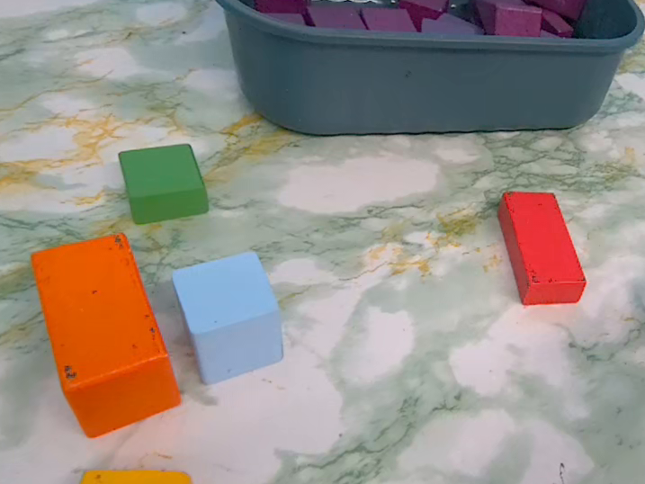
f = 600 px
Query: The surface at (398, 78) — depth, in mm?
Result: 320 mm
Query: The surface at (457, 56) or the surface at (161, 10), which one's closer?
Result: the surface at (457, 56)
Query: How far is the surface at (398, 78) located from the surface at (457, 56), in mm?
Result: 32 mm
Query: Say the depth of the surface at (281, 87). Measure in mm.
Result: 328 mm
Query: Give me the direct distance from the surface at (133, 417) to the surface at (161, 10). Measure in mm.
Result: 274 mm
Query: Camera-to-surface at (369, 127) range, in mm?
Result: 344 mm
